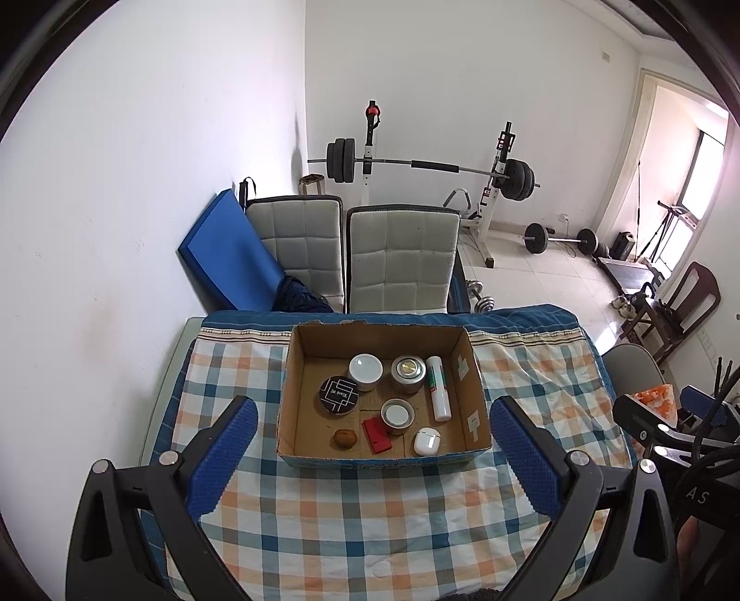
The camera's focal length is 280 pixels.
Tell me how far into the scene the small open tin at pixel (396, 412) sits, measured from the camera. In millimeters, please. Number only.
494
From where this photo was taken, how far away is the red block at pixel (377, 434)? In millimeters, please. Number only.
479
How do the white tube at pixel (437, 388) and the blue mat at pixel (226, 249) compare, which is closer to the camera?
white tube
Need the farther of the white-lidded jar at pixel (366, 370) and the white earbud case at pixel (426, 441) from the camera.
white-lidded jar
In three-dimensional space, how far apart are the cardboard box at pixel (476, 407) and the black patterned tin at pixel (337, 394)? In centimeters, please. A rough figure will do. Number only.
25
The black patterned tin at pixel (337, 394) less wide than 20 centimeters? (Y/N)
Y
